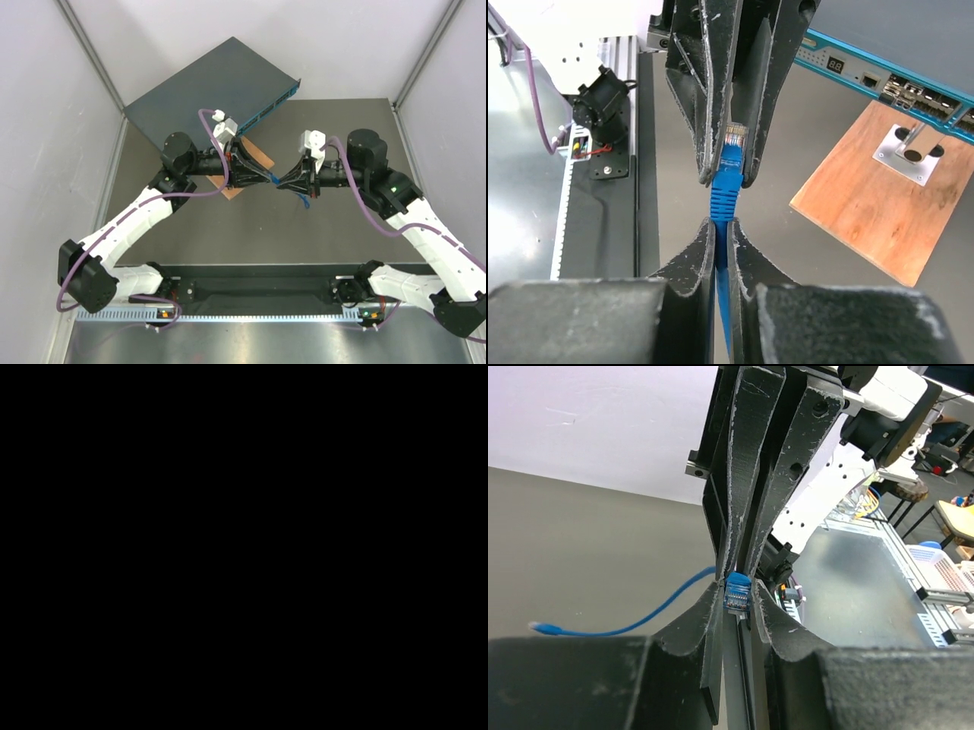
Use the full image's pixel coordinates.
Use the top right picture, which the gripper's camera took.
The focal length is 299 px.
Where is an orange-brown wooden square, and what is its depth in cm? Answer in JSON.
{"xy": [868, 204], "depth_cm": 49.9}
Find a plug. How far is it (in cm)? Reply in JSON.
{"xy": [733, 144], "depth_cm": 12.8}
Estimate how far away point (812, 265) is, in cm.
46.3
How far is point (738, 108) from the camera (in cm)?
14.5
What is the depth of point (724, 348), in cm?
41.4
